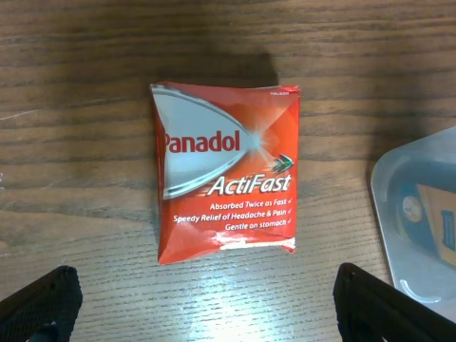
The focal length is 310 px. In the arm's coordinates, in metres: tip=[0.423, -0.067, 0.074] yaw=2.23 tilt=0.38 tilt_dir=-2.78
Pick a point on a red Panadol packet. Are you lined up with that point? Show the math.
Red Panadol packet: pixel (226, 127)
Where the gripper would land: (185, 236)
Gap right in the picture ≈ 0.018 m
Gap up in the picture ≈ 0.049 m
Picture right, in the arm's axes = (cos(yaw), sin(yaw)) = (cos(2.23), sin(2.23)) = (-0.612, 0.790)
Picture up, in the arm's axes = (-sin(yaw), cos(yaw)) = (-0.790, -0.612)
Move = gap right × picture right + gap up × picture up = 0.018 × (-0.612, 0.790) + 0.049 × (-0.790, -0.612) = (-0.050, -0.016) m
Goal = tip + move = (0.423, -0.067) + (-0.050, -0.016) = (0.373, -0.083) m
Distance to move = √((-0.050)² + (-0.016)²) = 0.052 m
Lined up (within 0.02 m)? 0.052 ≥ 0.02, so no
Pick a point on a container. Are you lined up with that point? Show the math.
Container: pixel (437, 176)
Where the gripper would land: (185, 236)
Gap right in the picture ≈ 0.122 m
Gap up in the picture ≈ 0.028 m
Picture right, in the arm's axes = (cos(yaw), sin(yaw)) = (cos(2.23), sin(2.23)) = (-0.612, 0.790)
Picture up, in the arm's axes = (-sin(yaw), cos(yaw)) = (-0.790, -0.612)
Move = gap right × picture right + gap up × picture up = 0.122 × (-0.612, 0.790) + 0.028 × (-0.790, -0.612) = (-0.097, 0.079) m
Goal = tip + move = (0.423, -0.067) + (-0.097, 0.079) = (0.326, 0.012) m
Distance to move = √((-0.097)² + 0.079²) = 0.125 m
Lined up (within 0.02 m)? 0.125 ≥ 0.02, so no
